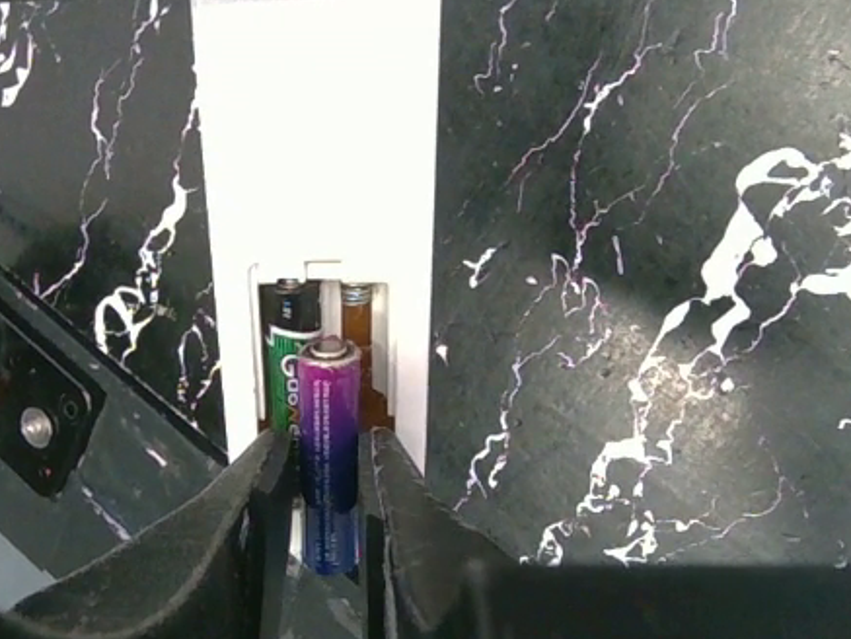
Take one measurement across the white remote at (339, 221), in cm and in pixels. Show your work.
Actual span ≈ 3.4 cm
Endpoints: (209, 221), (433, 221)
Span in pixels = 433 − 209 = 224 px
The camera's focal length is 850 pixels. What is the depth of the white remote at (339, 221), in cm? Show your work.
Depth = focal length × actual span / span in pixels = 850 × 3.4 / 224 = 12.9 cm
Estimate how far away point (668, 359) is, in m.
0.278
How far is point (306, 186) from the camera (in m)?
0.126
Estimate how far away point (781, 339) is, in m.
0.262
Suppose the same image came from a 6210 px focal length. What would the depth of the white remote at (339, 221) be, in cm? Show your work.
Depth = focal length × actual span / span in pixels = 6210 × 3.4 / 224 = 94.3 cm
